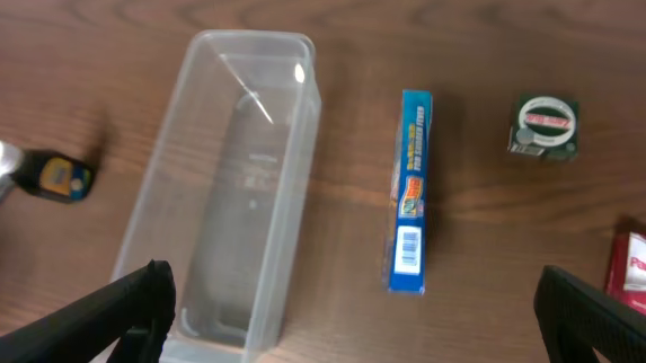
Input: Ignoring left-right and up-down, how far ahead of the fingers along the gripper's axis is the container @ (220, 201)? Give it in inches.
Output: 11.4 in
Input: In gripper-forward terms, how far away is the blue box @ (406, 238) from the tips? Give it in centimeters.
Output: 15.9 cm
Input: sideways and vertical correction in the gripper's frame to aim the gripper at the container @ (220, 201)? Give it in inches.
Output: left: 6.1 in, down: 5.8 in
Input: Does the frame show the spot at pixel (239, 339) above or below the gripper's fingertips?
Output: below
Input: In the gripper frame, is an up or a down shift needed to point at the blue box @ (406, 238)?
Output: down
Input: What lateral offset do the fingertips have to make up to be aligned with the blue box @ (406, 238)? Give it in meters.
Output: right: 0.039 m
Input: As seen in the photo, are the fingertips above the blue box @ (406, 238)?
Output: no
